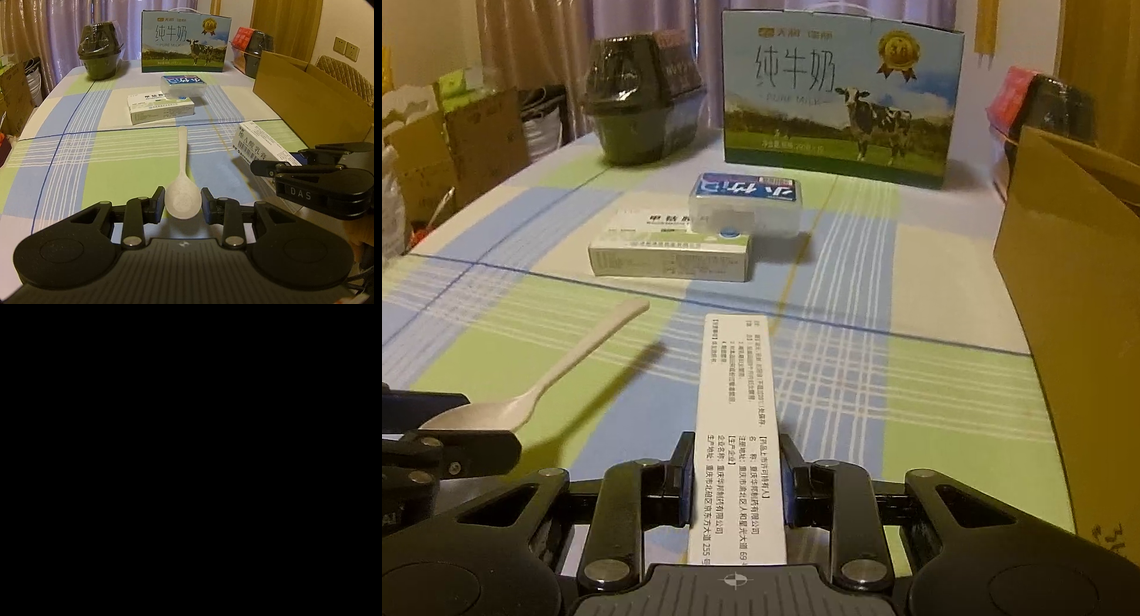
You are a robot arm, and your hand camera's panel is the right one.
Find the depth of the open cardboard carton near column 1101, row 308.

17.9 cm.

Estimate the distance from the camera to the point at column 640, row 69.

45.6 cm.

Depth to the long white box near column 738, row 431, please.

12.2 cm.

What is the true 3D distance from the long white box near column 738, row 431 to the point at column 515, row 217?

42.2 cm.

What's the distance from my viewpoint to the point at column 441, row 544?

4.8 cm.

